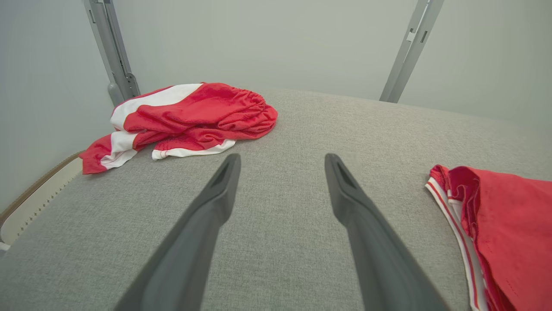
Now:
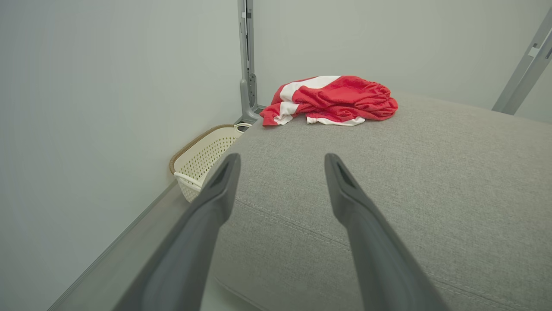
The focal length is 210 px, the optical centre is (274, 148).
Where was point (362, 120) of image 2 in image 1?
[231, 143]
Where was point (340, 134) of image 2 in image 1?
[198, 172]
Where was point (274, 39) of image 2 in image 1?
[147, 29]
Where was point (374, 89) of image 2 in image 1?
[243, 99]
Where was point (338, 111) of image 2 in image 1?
[198, 136]
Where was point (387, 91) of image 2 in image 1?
[260, 101]
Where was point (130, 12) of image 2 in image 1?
out of view
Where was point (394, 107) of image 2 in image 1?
[272, 119]
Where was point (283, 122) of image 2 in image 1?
[120, 163]
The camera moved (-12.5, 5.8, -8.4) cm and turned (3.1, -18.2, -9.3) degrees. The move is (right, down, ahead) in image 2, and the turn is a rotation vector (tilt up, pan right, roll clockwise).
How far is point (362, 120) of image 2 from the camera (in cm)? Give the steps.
Match in image 1: (231, 143)
Lens distortion: small
With the camera's turn undone = (231, 143) rotated by (-3.1, 18.2, 9.3) degrees = (299, 153)
Disparity in x = 299 - 362 = -63 px
Pixels from centre = 299 - 274 = 25 px
Depth = (focal length × move right - pixels from centre × move ahead) / disparity = (210 × (-12.5) - 25 × (-8.4)) / (-63) = (-2625 - (-210)) / (-63) = -2415 / (-63) = 38.3 cm
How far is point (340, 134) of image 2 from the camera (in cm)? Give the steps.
Match in image 1: (198, 172)
Lens distortion: small
With the camera's turn undone = (198, 172) rotated by (-3.1, 18.2, 9.3) degrees = (264, 175)
Disparity in x = 264 - 340 = -76 px
Pixels from centre = 264 - 274 = -10 px
Depth = (focal length × move right - pixels from centre × move ahead) / disparity = (210 × (-12.5) - (-10) × (-8.4)) / (-76) = (-2625 - 84) / (-76) = -2709 / (-76) = 35.6 cm
